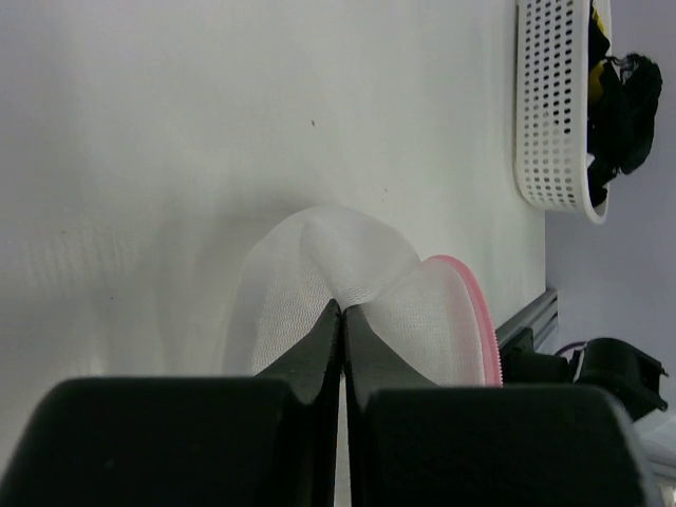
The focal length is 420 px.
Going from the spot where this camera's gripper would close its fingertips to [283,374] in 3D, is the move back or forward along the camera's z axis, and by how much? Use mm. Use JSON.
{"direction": "back", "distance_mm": 68}

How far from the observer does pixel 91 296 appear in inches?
5.88

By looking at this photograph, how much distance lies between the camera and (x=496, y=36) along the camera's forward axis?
1.591 ft

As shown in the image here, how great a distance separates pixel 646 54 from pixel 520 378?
1.780 feet

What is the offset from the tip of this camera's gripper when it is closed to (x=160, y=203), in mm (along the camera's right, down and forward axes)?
(-74, -40, 20)

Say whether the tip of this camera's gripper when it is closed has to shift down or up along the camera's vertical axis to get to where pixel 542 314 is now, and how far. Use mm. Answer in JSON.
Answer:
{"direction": "down", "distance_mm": 77}

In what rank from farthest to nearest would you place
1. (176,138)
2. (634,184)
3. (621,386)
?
(634,184) → (621,386) → (176,138)

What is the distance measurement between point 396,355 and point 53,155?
0.133 m

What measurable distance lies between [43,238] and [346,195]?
168 mm

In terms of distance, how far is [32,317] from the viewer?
0.135 m

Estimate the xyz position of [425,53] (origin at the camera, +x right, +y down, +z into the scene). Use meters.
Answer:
(0.068, -0.170, 0.345)

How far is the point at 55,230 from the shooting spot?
0.140 meters

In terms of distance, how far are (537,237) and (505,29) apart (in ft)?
1.003

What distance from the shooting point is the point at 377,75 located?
291mm

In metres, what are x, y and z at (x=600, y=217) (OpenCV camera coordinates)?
(0.359, -0.054, 0.573)

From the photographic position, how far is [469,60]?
42.2 centimetres

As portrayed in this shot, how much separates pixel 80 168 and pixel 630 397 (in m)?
0.491

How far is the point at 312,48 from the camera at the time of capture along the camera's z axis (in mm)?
238

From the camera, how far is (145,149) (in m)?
0.164

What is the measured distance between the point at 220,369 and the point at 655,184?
0.732 metres

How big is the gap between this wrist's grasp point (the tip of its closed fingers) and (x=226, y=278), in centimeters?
7.1

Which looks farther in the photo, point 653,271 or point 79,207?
point 653,271

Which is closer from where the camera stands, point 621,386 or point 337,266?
point 337,266

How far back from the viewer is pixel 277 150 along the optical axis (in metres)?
0.219

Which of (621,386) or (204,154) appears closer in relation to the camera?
(204,154)

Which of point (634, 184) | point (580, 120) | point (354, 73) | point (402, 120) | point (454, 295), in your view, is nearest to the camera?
point (454, 295)

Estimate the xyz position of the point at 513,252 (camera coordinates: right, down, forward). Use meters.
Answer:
(0.227, -0.004, 0.551)
